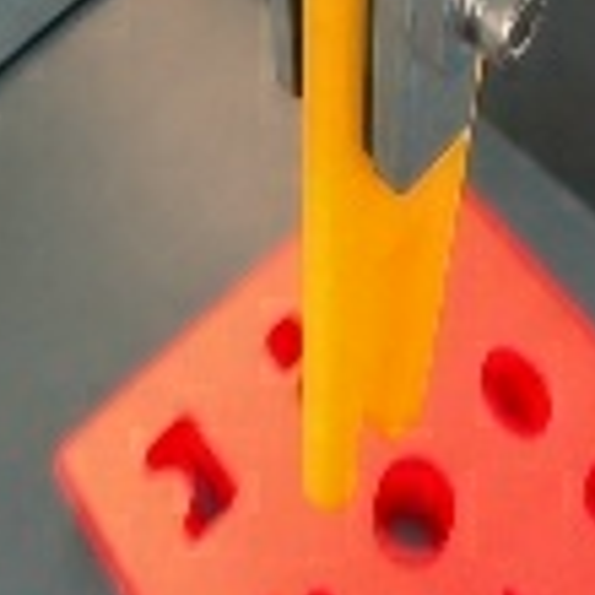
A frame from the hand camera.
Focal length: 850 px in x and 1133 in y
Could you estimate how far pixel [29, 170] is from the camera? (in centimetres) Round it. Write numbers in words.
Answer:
fifty-three centimetres
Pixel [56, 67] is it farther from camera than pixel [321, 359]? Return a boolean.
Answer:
true
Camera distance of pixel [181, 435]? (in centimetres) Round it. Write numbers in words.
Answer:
forty centimetres
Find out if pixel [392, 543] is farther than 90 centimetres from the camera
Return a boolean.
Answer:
false
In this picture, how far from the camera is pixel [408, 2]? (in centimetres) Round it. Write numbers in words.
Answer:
twelve centimetres
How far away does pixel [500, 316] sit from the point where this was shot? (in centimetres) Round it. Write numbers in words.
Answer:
forty-two centimetres
